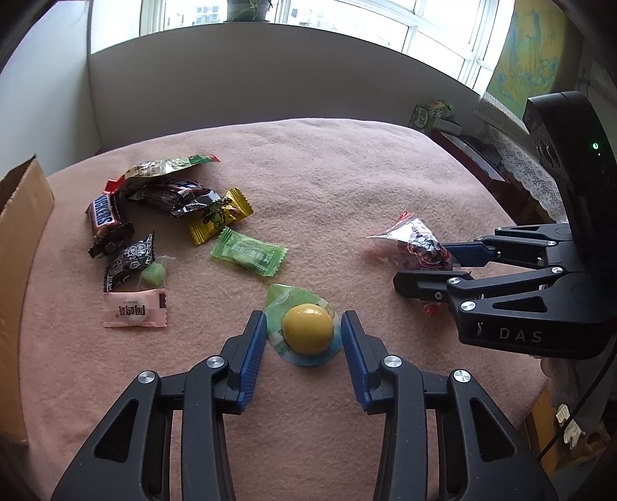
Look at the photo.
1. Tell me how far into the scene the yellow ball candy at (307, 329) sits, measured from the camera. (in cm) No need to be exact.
11 cm
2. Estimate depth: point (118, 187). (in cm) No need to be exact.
13 cm
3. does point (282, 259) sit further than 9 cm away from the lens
yes
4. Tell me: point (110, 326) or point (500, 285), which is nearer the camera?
point (500, 285)
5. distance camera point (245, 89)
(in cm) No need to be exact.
53 cm
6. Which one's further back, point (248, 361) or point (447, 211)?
point (447, 211)
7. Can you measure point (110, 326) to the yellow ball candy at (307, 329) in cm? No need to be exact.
12 cm
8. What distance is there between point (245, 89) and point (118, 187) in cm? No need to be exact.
58 cm
